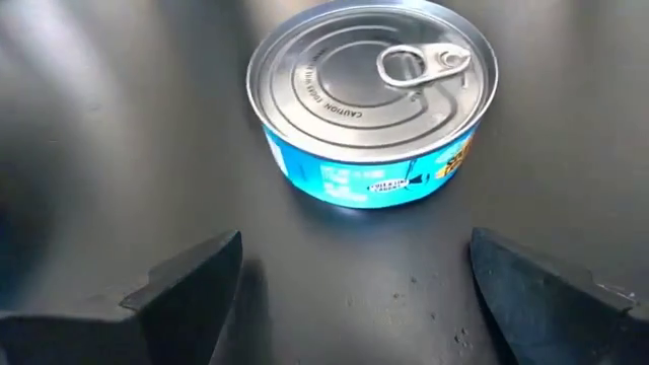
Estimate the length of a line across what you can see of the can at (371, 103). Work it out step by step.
Real size ≈ 7.4 cm
Endpoints: (251, 103), (489, 103)
Size in the image = 489 − 251 = 238 px
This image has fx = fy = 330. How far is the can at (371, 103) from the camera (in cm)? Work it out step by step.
Depth = focal length × real size / size in the image = 330 × 7.4 / 238 = 10.3 cm
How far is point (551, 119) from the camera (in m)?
0.131
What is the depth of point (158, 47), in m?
0.176
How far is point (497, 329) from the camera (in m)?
0.098
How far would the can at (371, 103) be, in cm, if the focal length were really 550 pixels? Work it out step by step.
Depth = focal length × real size / size in the image = 550 × 7.4 / 238 = 17.1 cm
